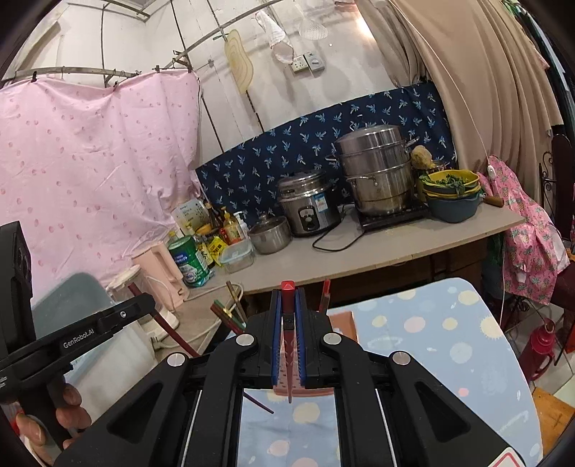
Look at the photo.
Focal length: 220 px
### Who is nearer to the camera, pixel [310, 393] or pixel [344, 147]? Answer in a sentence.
When pixel [310, 393] and pixel [344, 147] are compared by distance to the camera, the closer is pixel [310, 393].

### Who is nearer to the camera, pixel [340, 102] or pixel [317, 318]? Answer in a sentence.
When pixel [340, 102] and pixel [317, 318] are compared by distance to the camera, the closer is pixel [317, 318].

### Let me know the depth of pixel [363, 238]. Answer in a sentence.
From the lens, pixel [363, 238] is about 78.8 centimeters away.

